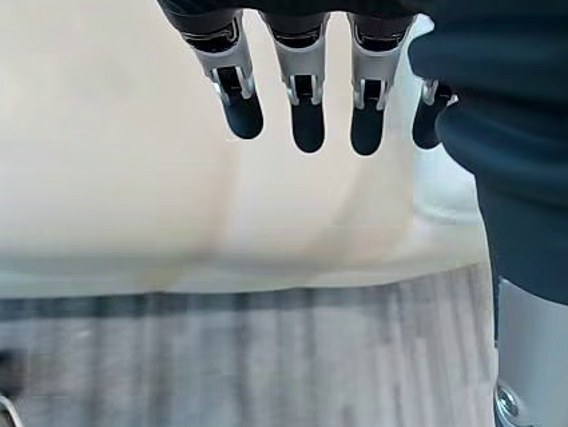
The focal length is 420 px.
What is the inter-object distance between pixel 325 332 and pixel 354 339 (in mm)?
62

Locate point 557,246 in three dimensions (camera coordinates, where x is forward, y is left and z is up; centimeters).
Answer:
(4.9, -3.5, -0.4)

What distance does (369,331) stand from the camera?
0.743 metres

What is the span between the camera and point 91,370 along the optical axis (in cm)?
56.5

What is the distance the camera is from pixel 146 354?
0.593 metres

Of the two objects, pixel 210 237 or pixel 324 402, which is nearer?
pixel 210 237

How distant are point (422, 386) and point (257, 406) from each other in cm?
33.5

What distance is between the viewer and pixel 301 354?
67.7 centimetres

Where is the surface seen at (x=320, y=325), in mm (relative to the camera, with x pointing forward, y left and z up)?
(705, -63, -194)

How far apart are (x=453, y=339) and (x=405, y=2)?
34.82 inches

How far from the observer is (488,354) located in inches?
33.61

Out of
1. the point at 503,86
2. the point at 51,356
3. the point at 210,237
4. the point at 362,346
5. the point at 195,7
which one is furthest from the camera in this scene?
the point at 362,346

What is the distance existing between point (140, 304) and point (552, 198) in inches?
24.44

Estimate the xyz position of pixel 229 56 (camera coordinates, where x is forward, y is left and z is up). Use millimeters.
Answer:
(136, 17, 49)

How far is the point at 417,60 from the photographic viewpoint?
0.061 meters

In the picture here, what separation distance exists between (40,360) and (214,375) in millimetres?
215

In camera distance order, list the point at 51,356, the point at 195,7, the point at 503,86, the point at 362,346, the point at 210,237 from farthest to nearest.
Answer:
1. the point at 362,346
2. the point at 51,356
3. the point at 210,237
4. the point at 195,7
5. the point at 503,86

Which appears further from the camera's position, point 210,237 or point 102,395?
point 102,395

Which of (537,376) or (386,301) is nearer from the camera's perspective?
(537,376)

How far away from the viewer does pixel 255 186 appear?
31.4 cm

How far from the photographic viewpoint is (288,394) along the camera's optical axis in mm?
649

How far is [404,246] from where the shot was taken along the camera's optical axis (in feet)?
1.330

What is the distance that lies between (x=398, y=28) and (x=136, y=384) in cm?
58.4
